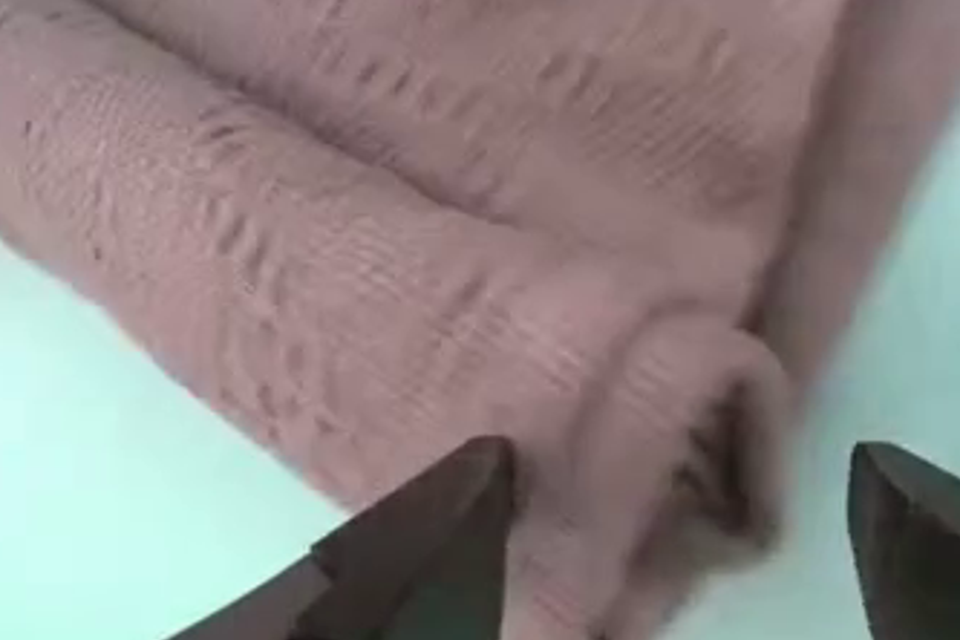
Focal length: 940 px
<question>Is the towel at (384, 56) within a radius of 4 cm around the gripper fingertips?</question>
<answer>No.</answer>
